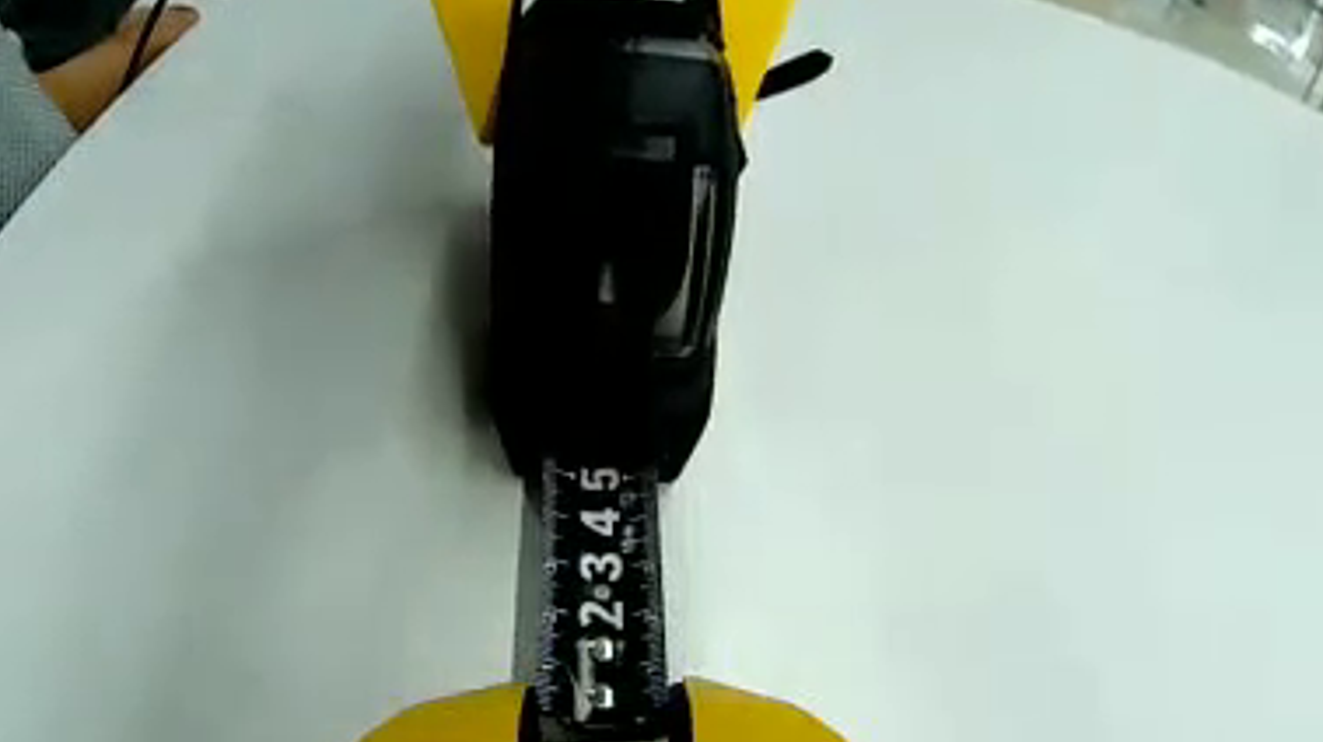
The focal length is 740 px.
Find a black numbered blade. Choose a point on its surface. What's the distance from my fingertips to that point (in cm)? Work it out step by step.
Where the fingertips would meet: pixel (632, 661), depth ≈ 12.5 cm
Black numbered blade: pixel (603, 652), depth ≈ 12.3 cm
Ahead = object depth − fingertip depth = 12.3 − 12.5 = -0.2 cm
Right of the fingertips ≈ -0.5 cm
Down from the fingertips ≈ -0.3 cm
Straight-line distance = √(ahead² + right² + down²) = √((-0.2)² + (-0.5)² + (-0.3)²) = 0.6 cm
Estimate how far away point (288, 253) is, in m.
0.210
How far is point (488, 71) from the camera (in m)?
0.151
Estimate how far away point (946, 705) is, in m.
0.128
